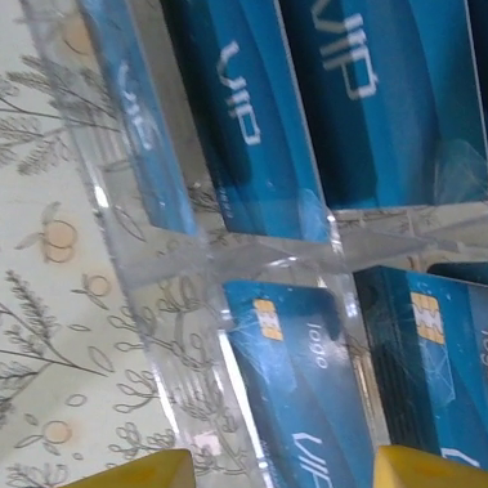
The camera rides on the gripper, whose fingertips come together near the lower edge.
Give the fingertip-relative position of the blue credit card at pixel 289,332, gripper frame. [m] Return JSON. Positive means right and up and forward. Answer: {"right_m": 0.001, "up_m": 0.008, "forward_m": 0.036}
